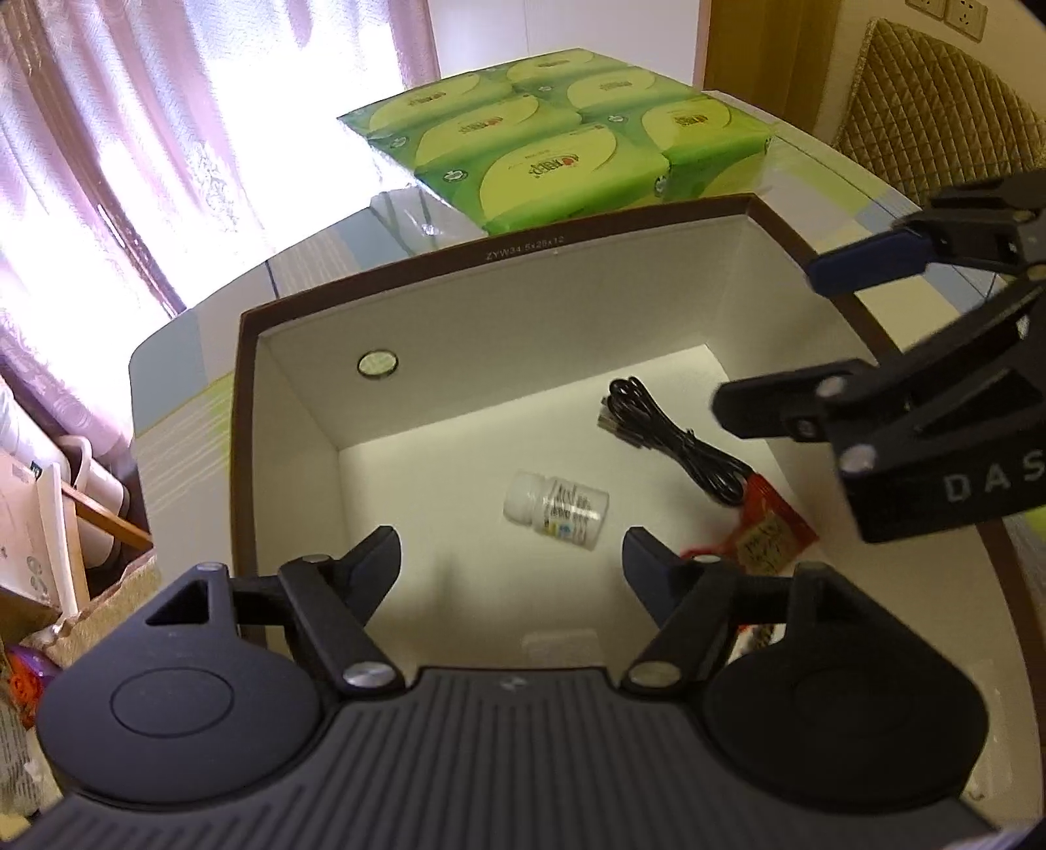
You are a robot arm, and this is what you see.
**Question:** Which side of the red packet at (772, 533), right or left, should a spoon go if it must sit between the red packet at (772, 533) and the pill bottle at (557, 510) in the picture?
a: left
b: right
**Answer:** a

**Question:** Putting the pill bottle at (557, 510) into the spot the red packet at (772, 533) currently occupies means moving it which way in the image, right or left?
a: left
b: right
**Answer:** b

